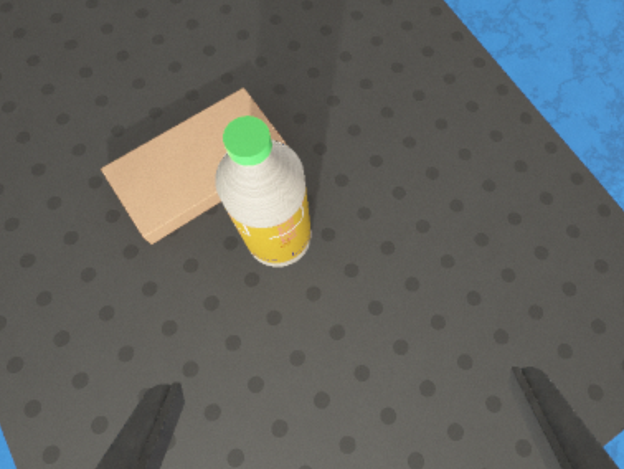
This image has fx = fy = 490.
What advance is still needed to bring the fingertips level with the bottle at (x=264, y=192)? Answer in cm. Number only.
24.6
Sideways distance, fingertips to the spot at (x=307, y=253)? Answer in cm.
left 3.1
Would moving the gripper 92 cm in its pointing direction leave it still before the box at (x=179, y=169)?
nope
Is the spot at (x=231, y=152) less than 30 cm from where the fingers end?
yep
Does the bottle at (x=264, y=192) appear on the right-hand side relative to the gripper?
nope
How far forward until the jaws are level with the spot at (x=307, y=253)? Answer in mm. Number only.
373
